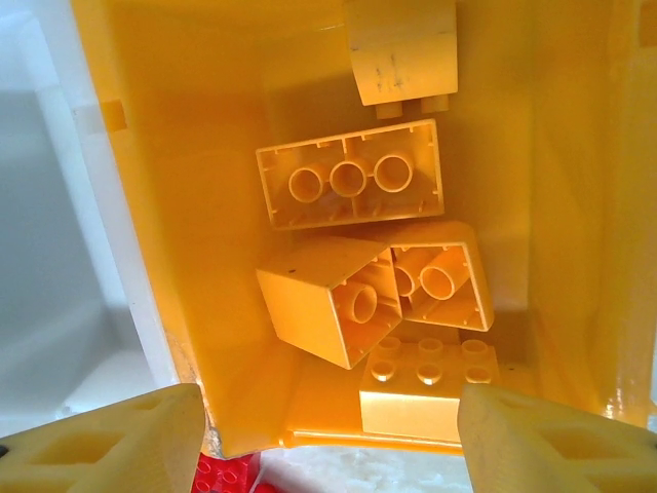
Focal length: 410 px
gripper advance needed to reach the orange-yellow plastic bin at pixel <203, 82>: 0.064 m
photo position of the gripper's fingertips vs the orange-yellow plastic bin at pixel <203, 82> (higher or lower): Lower
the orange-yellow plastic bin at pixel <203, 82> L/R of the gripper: Left
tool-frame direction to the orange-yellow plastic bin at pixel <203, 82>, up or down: Up
